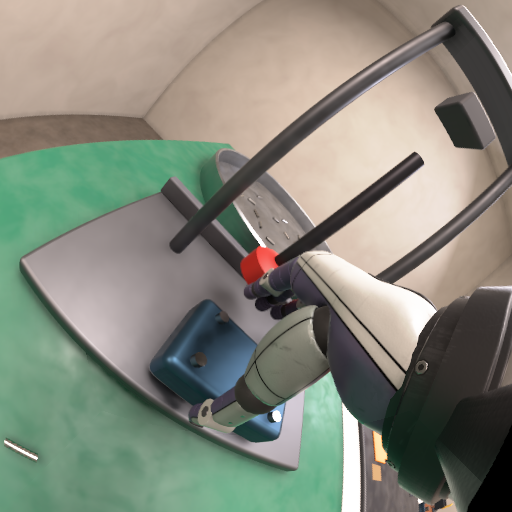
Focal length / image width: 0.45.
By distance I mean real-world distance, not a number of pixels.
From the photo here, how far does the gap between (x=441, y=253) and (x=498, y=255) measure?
116.4 cm

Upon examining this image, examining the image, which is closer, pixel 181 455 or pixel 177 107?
pixel 181 455

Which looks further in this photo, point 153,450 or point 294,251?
point 294,251

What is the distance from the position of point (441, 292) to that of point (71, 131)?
422.5cm

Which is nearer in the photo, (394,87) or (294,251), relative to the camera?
(294,251)

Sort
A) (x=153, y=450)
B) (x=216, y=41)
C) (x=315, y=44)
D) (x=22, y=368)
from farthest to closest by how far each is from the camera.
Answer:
(x=216, y=41) > (x=315, y=44) > (x=153, y=450) > (x=22, y=368)

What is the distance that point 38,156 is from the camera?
156mm

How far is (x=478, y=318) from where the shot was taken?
0.031 metres

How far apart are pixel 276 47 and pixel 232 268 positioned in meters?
2.408

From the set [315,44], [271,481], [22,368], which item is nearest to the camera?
[22,368]

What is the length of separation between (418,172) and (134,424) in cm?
263.4

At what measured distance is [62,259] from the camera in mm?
130

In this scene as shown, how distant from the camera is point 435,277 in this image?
2.244 m

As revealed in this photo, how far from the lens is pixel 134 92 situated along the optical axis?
158.7 centimetres

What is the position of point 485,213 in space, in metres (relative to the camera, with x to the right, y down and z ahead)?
(2.804, -0.519, 1.749)

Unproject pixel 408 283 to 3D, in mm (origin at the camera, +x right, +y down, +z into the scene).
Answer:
(1866, 336, 2356)

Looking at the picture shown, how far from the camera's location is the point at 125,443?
0.102 m

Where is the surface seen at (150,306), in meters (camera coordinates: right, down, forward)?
(-0.089, 0.043, 0.176)

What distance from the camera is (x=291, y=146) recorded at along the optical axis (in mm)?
175

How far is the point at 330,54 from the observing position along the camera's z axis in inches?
59.19

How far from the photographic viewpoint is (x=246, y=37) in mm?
1546

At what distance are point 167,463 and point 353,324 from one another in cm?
17.1

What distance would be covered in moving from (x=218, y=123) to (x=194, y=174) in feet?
6.501
